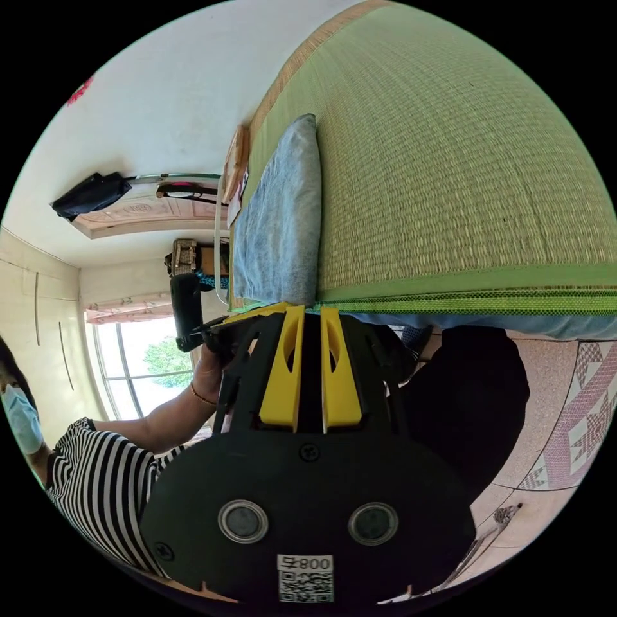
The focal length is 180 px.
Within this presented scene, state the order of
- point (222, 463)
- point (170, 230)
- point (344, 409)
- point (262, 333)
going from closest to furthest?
point (222, 463) → point (344, 409) → point (262, 333) → point (170, 230)

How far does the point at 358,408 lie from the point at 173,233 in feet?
7.72

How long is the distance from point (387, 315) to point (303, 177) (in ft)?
0.65

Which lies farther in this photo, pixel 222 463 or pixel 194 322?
pixel 194 322

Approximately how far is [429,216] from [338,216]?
0.11 metres

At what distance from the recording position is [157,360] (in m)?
2.24

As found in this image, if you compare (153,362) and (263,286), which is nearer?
(263,286)

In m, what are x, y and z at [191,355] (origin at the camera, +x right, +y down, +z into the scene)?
(-1.938, 0.690, 2.479)

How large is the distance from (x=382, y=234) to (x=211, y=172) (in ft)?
4.40

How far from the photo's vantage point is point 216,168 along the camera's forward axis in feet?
2.77

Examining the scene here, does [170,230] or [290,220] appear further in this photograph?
[170,230]

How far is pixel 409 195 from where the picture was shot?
0.368ft

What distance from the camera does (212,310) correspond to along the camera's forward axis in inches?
101.87

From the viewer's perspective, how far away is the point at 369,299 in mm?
156

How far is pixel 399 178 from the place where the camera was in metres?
0.12

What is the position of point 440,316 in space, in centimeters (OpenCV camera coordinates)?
(9.0, 0.3, 10.8)

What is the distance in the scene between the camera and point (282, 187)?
0.24 metres

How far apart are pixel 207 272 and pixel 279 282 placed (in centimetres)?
218.2

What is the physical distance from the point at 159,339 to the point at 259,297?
3045 mm

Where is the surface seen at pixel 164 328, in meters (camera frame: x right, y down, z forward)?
(-2.307, 0.252, 2.277)

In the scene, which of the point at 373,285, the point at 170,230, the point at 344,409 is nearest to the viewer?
the point at 344,409

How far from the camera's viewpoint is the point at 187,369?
8.262 feet

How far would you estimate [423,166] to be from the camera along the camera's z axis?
96 millimetres
